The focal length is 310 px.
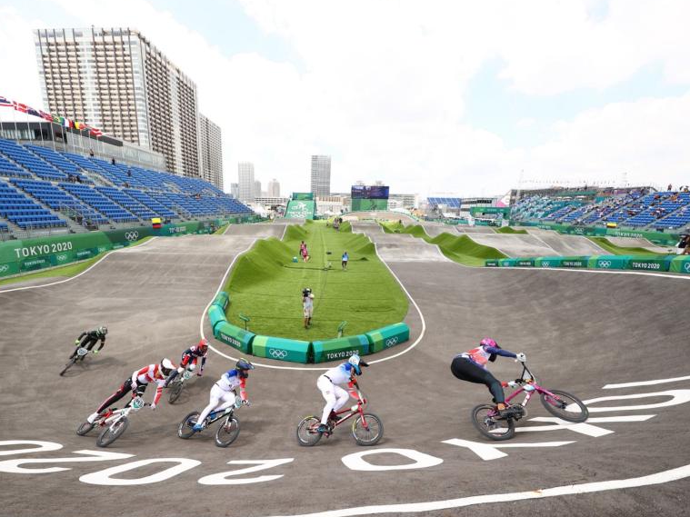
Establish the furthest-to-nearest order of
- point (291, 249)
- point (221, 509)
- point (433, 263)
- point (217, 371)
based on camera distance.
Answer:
point (291, 249) > point (433, 263) > point (217, 371) > point (221, 509)

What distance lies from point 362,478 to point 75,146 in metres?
72.8

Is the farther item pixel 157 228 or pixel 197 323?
pixel 157 228

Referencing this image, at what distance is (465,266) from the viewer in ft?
97.1

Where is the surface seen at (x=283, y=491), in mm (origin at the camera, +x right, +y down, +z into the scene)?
(-900, 3286, 4317)

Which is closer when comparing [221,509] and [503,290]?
[221,509]

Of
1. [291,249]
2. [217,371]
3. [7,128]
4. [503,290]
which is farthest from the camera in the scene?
[7,128]

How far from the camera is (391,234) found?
154 ft

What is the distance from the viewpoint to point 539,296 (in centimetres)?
1930

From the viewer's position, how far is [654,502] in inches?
137

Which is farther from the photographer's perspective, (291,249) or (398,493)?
(291,249)

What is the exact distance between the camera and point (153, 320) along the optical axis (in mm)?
14718

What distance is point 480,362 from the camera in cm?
793

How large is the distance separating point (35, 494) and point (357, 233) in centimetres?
5306

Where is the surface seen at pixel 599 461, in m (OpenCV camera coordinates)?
(3.47, 2.81, 4.73)

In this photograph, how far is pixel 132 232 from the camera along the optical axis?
3509cm

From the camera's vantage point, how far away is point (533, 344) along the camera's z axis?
14.2 metres

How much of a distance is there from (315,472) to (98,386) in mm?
8659

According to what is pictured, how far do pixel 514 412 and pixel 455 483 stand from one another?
351 cm

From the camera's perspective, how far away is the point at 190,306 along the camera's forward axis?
16.9 meters

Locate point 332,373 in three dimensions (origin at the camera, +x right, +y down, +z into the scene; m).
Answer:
(-0.37, 2.85, 7.67)

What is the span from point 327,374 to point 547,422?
197 inches

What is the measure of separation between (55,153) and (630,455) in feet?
223
